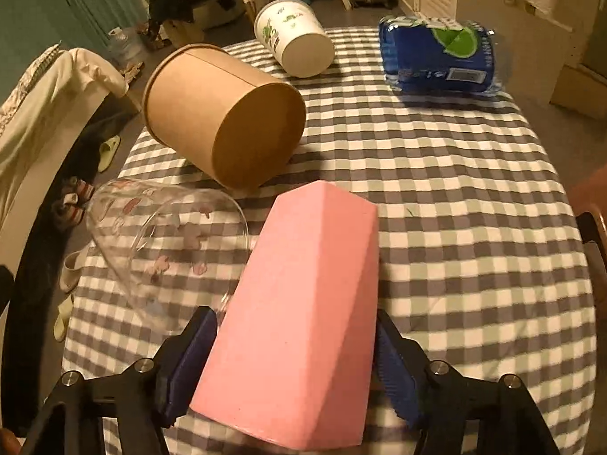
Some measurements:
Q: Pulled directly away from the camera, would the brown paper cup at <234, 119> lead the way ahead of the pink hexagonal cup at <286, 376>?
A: yes
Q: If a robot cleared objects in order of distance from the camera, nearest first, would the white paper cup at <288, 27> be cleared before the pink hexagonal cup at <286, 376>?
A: no
